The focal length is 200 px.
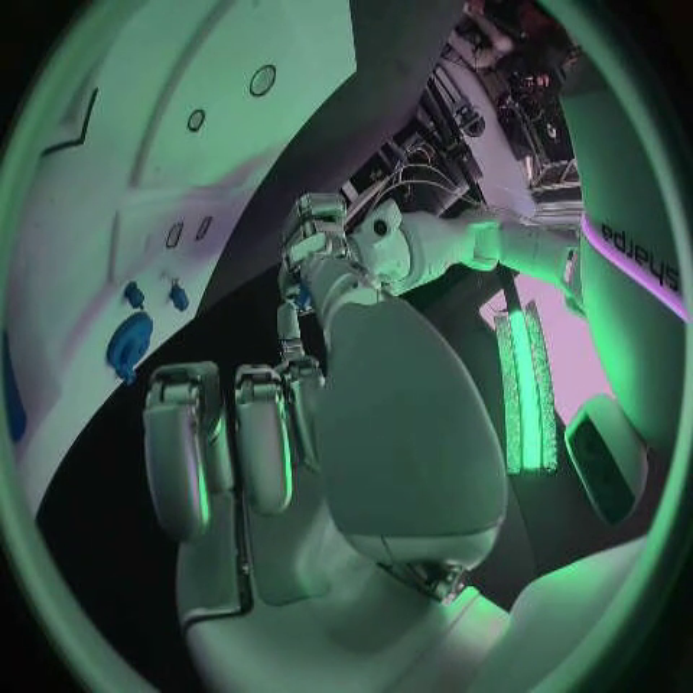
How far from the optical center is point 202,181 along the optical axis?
109mm

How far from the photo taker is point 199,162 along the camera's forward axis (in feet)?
0.303

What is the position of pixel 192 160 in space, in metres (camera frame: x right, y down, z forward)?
(-0.101, -0.101, 0.086)

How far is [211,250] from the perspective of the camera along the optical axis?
0.207m

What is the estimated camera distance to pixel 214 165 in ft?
0.352

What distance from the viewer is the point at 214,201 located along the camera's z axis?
140mm

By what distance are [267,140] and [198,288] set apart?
200 mm

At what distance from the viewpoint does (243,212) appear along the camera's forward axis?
21.1cm

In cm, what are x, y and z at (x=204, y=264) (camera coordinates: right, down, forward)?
(-18.4, -8.8, 21.5)

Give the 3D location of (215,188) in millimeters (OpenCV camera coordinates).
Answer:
(-111, -112, 129)

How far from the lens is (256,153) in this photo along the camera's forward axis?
0.140m

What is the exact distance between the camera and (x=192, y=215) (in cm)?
12.5

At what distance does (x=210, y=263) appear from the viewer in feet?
0.750

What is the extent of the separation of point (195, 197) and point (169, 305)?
0.138 metres
